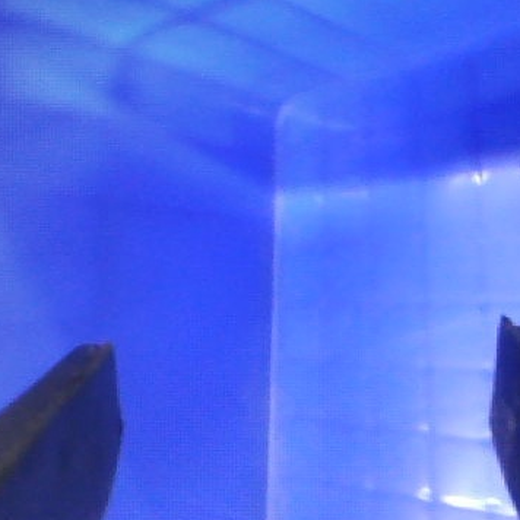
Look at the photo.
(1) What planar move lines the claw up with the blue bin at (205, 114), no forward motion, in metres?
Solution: 0.037 m to the left, 0.003 m up
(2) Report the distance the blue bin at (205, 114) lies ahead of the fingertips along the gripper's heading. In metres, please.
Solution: ~0.167 m
